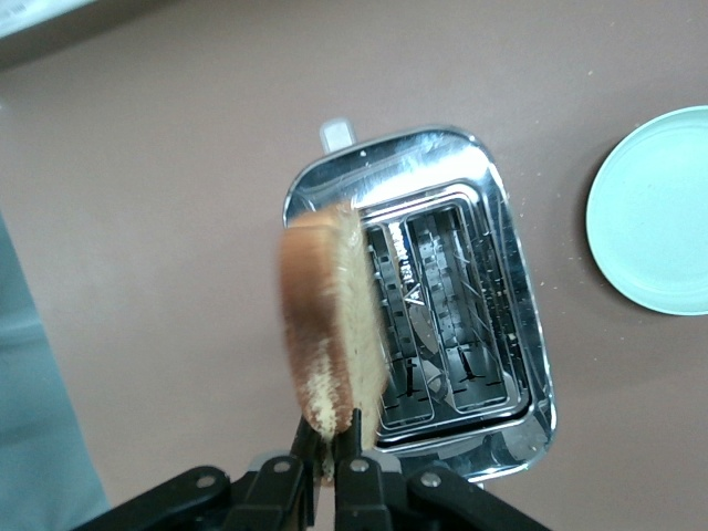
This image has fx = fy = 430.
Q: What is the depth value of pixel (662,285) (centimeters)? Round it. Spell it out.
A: forty-three centimetres
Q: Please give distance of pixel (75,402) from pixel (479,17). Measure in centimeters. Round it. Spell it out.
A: sixty-four centimetres
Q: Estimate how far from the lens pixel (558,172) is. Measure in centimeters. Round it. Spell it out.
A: forty-four centimetres
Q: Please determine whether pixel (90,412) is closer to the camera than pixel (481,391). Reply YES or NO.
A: NO
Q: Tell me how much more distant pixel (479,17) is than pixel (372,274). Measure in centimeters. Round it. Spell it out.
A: fourteen centimetres
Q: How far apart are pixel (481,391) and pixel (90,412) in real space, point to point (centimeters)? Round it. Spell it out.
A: forty-nine centimetres
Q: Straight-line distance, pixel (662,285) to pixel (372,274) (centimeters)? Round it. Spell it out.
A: thirty-three centimetres
